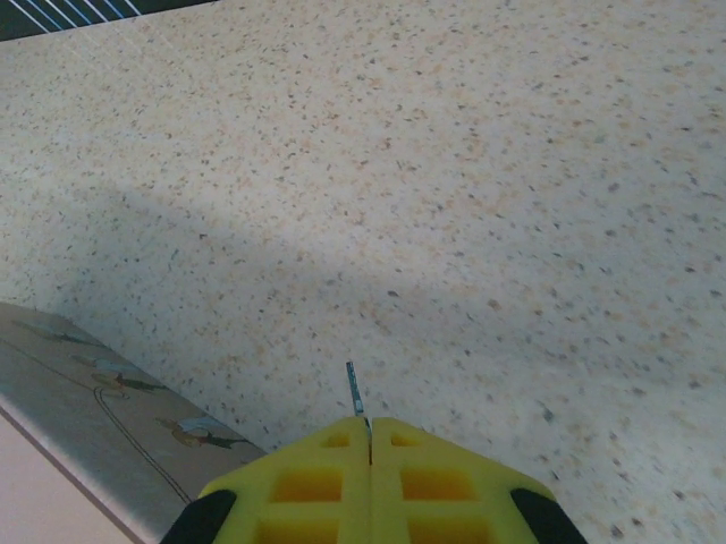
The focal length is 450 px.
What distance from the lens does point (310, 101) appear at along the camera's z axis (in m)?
0.232

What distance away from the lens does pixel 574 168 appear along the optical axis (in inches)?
6.68

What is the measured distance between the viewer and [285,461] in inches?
2.86

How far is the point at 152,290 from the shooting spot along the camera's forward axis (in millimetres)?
230

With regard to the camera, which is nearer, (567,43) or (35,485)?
(35,485)

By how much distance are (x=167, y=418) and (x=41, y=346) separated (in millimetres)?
66

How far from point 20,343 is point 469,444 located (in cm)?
17.4

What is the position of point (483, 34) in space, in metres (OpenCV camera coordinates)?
(0.056, -0.113, 0.205)

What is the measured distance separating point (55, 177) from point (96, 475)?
0.887 ft

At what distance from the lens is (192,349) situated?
20.9 centimetres

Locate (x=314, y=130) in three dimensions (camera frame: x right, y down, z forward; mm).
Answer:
(-25, -74, 224)

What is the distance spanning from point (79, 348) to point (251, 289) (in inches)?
3.21

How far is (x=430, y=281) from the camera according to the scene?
0.177 m

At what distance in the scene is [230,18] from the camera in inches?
11.08

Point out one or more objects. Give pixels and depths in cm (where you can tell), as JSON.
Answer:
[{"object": "tabletop", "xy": [477, 170], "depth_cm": 18.4}, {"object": "key", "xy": [354, 391]}]

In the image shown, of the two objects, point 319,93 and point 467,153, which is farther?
point 319,93

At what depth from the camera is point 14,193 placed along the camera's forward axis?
309 mm

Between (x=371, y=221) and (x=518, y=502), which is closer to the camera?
(x=518, y=502)
